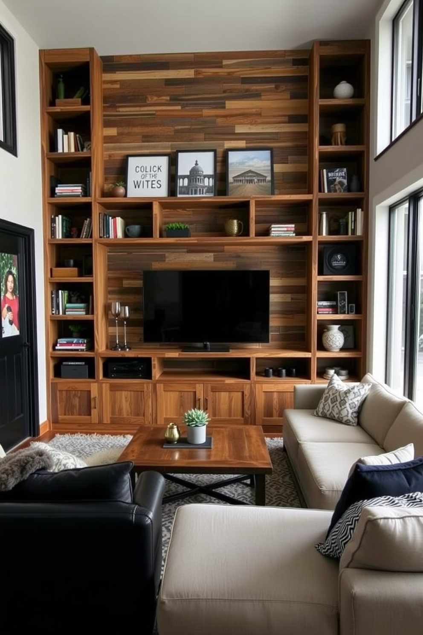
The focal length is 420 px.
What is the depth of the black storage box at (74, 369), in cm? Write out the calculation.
Endpoints: (60, 369), (88, 370)
Actual size ≈ 30.0 cm
Size in the image = √((88 - 60)² + (370 - 369)²) = 28 px
Distance from the camera = focal length × actual size / size in the image = 420 × 30.0 / 28 = 450.0 cm
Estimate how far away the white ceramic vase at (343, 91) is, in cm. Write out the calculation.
Endpoints: (333, 90), (354, 90)
Actual size ≈ 21.0 cm
Size in the image = 354 - 333 = 21 px
Distance from the camera = focal length × actual size / size in the image = 420 × 21.0 / 21 = 420.0 cm
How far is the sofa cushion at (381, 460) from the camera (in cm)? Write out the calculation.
Endpoints: (349, 470), (414, 452)
Actual size ≈ 27.8 cm
Size in the image = √((414 - 349)² + (470 - 452)²) = 67 px
Distance from the camera = focal length × actual size / size in the image = 420 × 27.8 / 67 = 174.3 cm
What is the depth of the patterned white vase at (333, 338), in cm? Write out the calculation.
Endpoints: (333, 324), (333, 352)
Actual size ≈ 28.2 cm
Size in the image = 352 - 324 = 28 px
Distance from the camera = focal length × actual size / size in the image = 420 × 28.2 / 28 = 423.0 cm
